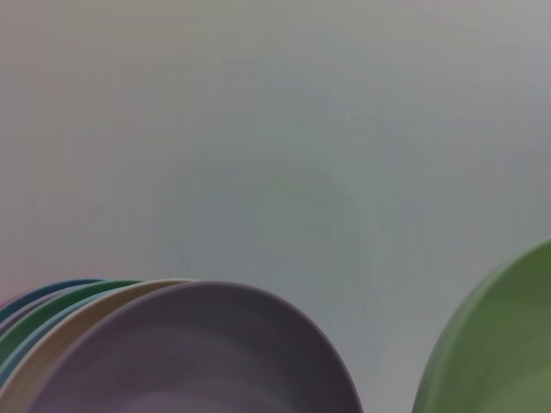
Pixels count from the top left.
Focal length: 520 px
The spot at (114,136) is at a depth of 46.4 centimeters.
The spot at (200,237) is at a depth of 48.4 centimeters.
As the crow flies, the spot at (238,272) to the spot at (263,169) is 10.0 centimeters.
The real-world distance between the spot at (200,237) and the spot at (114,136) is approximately 11.7 centimeters.
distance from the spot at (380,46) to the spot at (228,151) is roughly 18.1 centimeters
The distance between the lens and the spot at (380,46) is 51.6 centimeters.
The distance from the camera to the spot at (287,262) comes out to 49.0 centimeters.
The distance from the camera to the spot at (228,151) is 49.5 centimeters.
